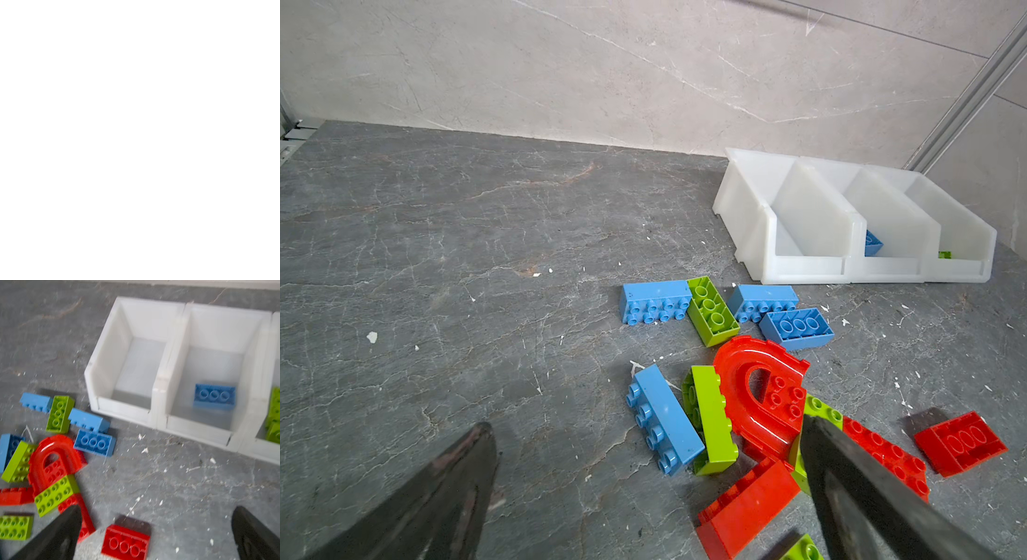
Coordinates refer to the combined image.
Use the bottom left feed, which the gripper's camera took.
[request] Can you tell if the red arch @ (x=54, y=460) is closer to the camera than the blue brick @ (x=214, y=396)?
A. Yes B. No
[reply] B
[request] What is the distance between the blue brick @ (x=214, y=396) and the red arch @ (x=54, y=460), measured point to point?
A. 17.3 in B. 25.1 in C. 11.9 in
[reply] C
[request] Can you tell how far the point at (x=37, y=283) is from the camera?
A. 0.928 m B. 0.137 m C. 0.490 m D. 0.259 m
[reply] C
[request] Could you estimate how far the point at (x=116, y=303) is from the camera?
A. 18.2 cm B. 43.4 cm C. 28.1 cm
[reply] C
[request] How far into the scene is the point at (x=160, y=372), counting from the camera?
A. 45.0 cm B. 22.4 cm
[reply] B
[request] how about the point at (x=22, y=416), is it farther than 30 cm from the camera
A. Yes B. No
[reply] A
